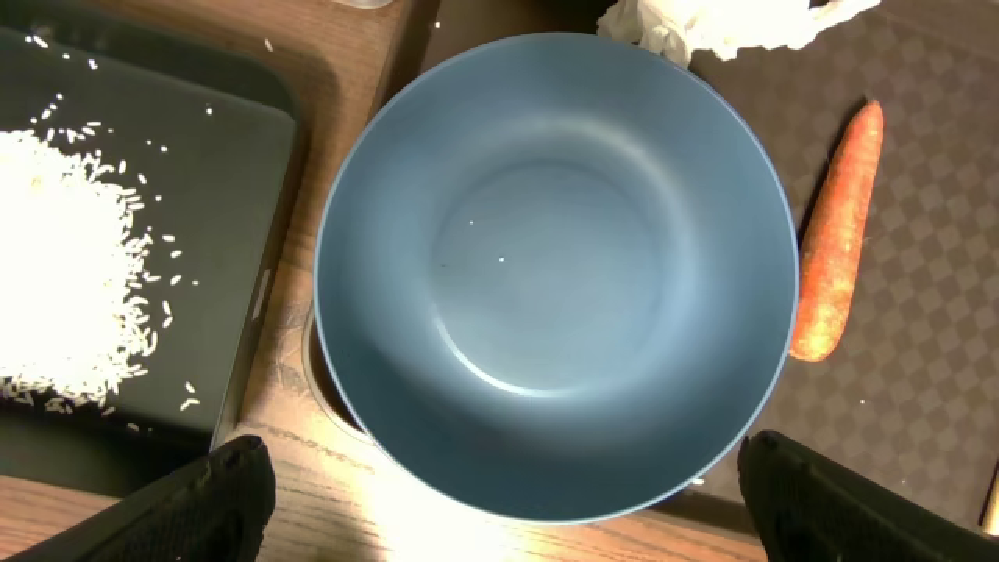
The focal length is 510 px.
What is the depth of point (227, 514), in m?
0.081
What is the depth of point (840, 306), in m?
0.241
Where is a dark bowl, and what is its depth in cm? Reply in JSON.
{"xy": [556, 255], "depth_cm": 25.2}
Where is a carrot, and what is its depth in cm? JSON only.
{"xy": [834, 236], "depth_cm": 24.4}
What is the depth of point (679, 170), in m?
0.239
